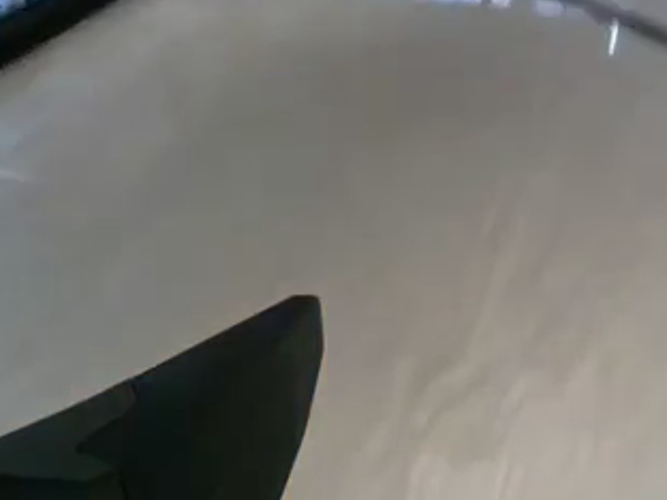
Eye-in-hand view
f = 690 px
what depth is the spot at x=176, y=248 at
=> 11.1 in
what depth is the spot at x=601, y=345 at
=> 9.1 in
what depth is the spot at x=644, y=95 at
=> 13.6 in
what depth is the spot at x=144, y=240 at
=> 11.3 in
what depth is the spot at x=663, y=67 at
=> 14.4 in
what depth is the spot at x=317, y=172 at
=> 12.3 in
